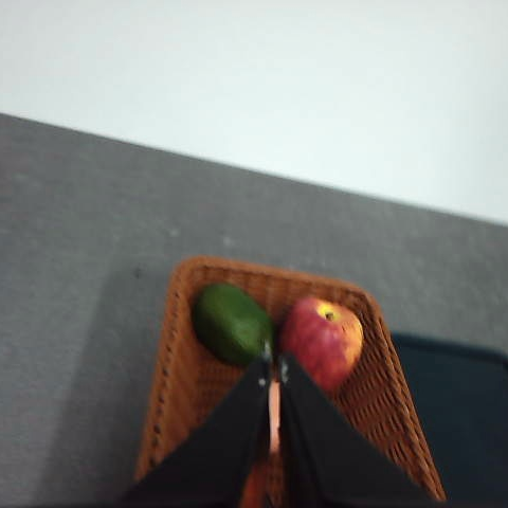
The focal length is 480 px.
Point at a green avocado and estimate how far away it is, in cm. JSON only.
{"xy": [231, 325], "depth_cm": 39.5}
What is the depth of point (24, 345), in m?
0.390
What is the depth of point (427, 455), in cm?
34.3
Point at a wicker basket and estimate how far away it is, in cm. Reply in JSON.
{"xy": [192, 380], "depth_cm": 38.3}
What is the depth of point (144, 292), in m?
0.472
